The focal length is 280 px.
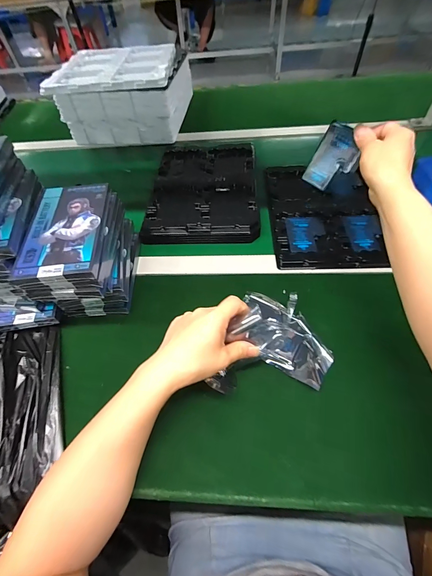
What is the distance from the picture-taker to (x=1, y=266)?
13.13 inches

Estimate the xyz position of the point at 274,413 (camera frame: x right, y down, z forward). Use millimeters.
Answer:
(71, 151, 337)

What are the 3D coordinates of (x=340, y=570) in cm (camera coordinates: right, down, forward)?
(18.2, 41.4, 41.4)

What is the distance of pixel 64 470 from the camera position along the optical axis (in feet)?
0.871

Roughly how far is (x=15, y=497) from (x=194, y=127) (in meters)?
1.026

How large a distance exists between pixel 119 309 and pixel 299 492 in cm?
32.4

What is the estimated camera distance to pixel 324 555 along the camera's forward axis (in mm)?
433

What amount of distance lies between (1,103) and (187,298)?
101.7 centimetres

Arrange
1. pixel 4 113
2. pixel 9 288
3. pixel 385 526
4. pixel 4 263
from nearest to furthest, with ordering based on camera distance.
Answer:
pixel 4 263
pixel 9 288
pixel 385 526
pixel 4 113

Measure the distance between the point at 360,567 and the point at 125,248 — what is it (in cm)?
59.6

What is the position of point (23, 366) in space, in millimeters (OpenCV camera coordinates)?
(-272, 110, 385)

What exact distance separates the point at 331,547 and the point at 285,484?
26.8 cm

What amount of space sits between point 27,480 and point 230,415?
239mm

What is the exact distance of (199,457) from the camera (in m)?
0.308

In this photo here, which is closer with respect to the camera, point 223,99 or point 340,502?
point 340,502

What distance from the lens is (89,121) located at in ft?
2.320

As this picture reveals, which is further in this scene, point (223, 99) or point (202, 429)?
point (223, 99)

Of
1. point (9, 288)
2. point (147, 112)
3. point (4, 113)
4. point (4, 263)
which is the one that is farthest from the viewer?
point (4, 113)

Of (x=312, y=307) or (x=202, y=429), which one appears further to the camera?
(x=312, y=307)

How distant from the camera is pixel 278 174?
24.12 inches

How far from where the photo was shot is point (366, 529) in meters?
0.464

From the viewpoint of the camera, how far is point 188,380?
0.950 feet

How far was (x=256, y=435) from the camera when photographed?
1.070ft
